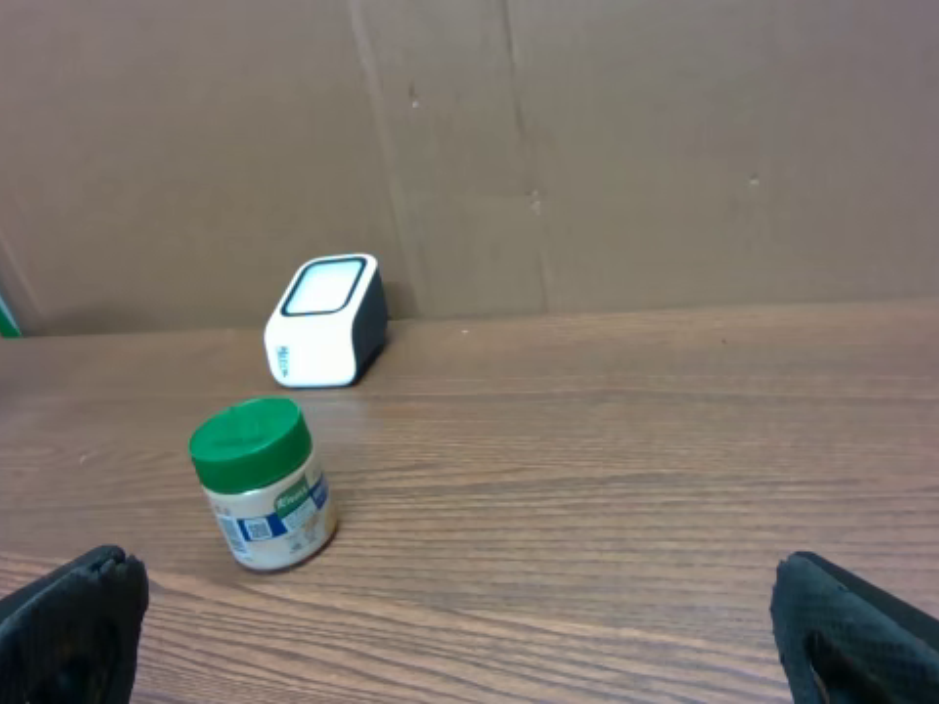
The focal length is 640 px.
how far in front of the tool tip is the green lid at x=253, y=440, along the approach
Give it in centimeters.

~22.5 cm

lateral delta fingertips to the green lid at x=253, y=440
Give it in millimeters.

left: 122 mm

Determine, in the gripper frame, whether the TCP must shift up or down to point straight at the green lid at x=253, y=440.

down

